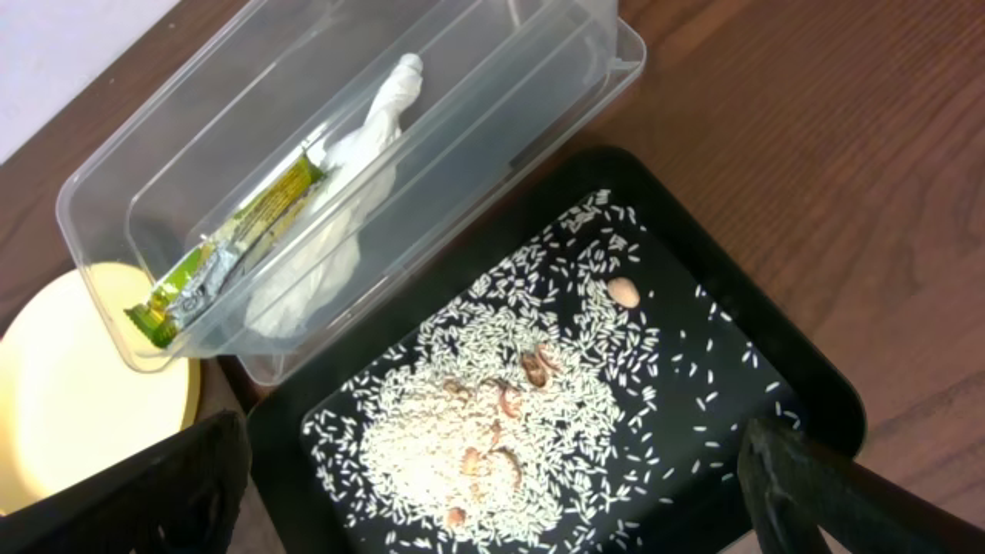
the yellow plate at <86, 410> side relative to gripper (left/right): Left
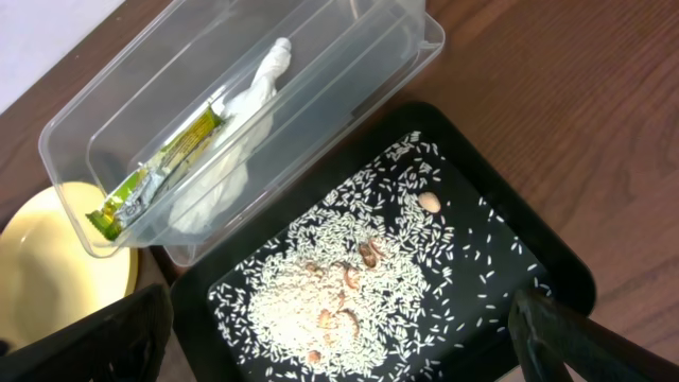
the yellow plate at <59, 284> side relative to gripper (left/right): Left
